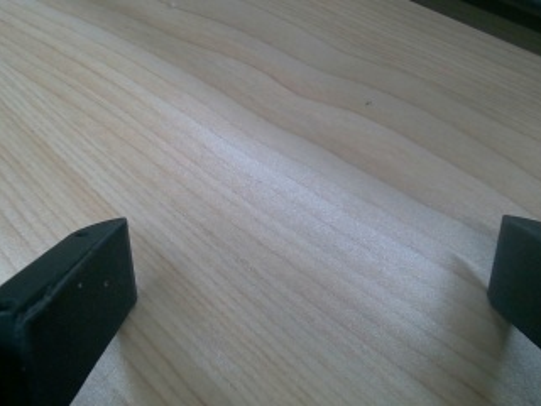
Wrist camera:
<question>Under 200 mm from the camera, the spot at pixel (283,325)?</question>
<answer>yep</answer>
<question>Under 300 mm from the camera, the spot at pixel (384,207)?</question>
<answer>yep</answer>
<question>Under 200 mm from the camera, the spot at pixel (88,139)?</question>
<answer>yep</answer>
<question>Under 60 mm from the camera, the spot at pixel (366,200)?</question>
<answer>nope</answer>
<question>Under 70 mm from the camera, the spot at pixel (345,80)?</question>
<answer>nope</answer>
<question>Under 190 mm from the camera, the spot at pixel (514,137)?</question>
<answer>yep</answer>
